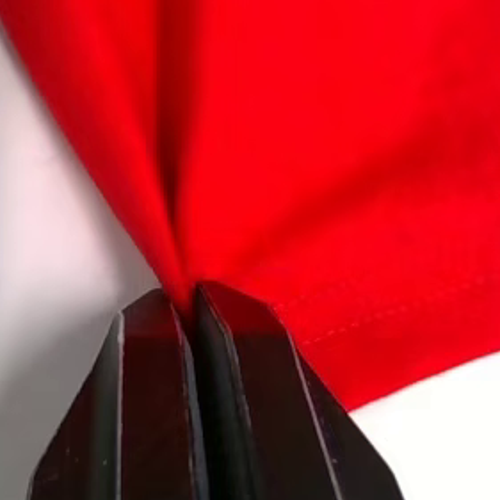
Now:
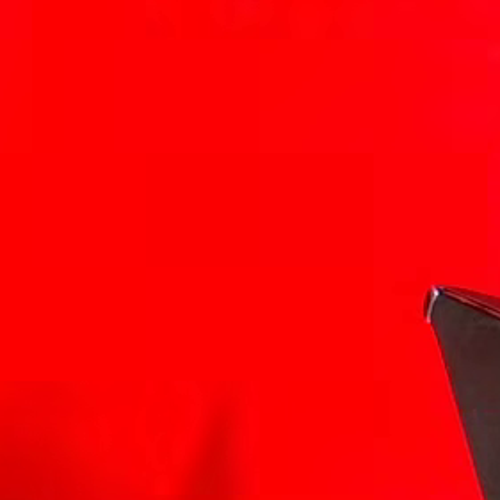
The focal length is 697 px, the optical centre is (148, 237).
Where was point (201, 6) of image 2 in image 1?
out of view
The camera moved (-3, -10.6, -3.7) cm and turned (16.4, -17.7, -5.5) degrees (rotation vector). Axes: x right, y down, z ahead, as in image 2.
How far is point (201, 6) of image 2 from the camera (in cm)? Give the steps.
Same point in image 1: out of view, so can't triangulate
Depth by eye ≈ 20.6 cm
